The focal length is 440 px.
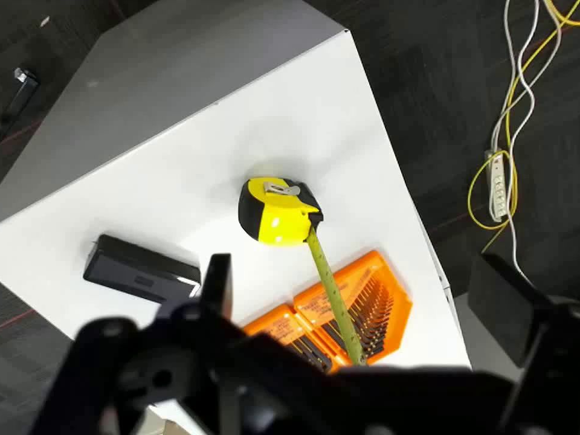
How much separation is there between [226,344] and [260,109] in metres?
0.36

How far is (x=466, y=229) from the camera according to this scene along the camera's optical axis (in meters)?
2.01

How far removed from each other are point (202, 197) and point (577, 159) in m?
1.94

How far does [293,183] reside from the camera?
479mm

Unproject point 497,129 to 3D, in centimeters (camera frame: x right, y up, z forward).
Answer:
(79.1, 33.6, 174.2)

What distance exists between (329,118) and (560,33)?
4.991ft

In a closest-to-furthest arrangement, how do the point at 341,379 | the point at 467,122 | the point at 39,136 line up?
the point at 341,379 < the point at 39,136 < the point at 467,122

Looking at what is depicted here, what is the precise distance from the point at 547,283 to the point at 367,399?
260.5 centimetres

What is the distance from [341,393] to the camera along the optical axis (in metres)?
0.08

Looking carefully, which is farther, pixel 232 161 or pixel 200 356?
pixel 232 161

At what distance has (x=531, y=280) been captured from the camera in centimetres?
228.1

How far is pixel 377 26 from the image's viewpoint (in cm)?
144.1

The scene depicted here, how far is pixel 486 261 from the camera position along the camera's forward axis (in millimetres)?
153

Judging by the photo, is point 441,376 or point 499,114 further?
point 499,114

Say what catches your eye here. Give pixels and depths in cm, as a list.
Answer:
- blade (333, 290): 35.7 cm
- small black box (142, 269): 47.9 cm
- case (384, 302): 60.5 cm

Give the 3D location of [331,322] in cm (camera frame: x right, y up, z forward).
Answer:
(5.7, -14.4, 60.7)

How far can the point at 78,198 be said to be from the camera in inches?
17.51

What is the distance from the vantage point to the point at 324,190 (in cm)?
50.7
